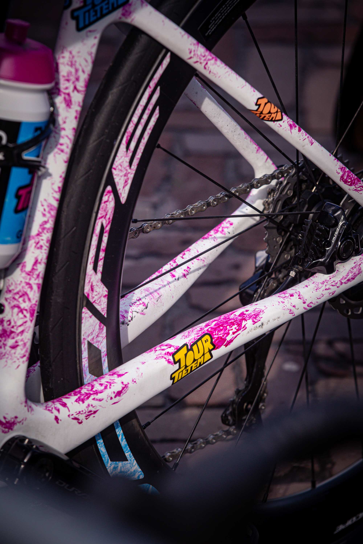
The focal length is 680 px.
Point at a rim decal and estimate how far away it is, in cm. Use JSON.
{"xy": [134, 131], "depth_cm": 66.4}
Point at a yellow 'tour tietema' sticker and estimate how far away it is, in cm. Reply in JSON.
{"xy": [192, 357], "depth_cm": 72.8}
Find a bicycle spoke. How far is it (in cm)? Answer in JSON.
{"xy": [226, 217], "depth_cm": 81.3}
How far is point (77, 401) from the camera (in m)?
0.678
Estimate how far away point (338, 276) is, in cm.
81.3
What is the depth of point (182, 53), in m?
0.648
